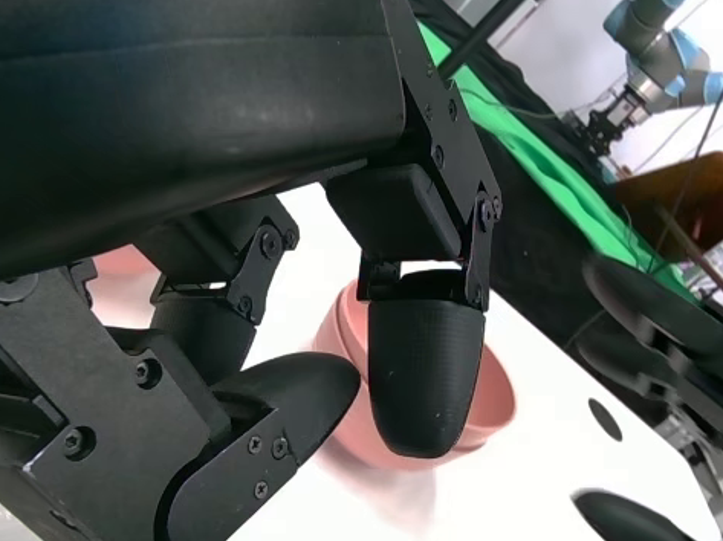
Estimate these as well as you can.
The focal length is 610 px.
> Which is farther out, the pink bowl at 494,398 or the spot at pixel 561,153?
the spot at pixel 561,153
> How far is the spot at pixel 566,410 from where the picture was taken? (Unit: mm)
595mm
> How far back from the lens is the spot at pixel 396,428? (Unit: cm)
14.0cm
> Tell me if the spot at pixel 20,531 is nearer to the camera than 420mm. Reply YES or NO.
YES
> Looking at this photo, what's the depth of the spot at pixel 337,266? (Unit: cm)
47.2cm
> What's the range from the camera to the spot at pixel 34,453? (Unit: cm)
7.7cm
